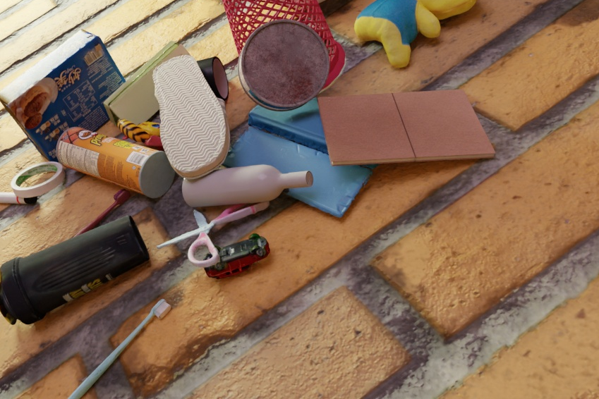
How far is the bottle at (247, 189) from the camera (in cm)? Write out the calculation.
Edges: (181, 192), (313, 178)
True span across the line of sight ~ 18.5 cm
Apparent span = sqrt((313 - 181)**2 + (192 - 178)**2) = 133 px
Focal length ~ 650 px
Distance = focal length * true span / apparent span = 650 * 18.5 / 133 = 90.4 cm
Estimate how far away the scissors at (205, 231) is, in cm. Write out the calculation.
Edges: (156, 247), (269, 202)
True span across the line of sight ~ 16.6 cm
Apparent span = sqrt((269 - 156)**2 + (247 - 202)**2) = 122 px
Distance = focal length * true span / apparent span = 650 * 16.6 / 122 = 88.4 cm
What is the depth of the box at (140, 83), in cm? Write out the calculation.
Edges: (114, 123), (187, 51)
True span across the line of sight ~ 19.0 cm
Apparent span = sqrt((187 - 114)**2 + (123 - 51)**2) = 103 px
Distance = focal length * true span / apparent span = 650 * 19.0 / 103 = 119.9 cm
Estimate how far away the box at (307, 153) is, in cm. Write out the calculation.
Edges: (249, 114), (371, 174)
True span across the line of sight ~ 19.7 cm
Apparent span = sqrt((371 - 249)**2 + (174 - 114)**2) = 136 px
Distance = focal length * true span / apparent span = 650 * 19.7 / 136 = 94.2 cm
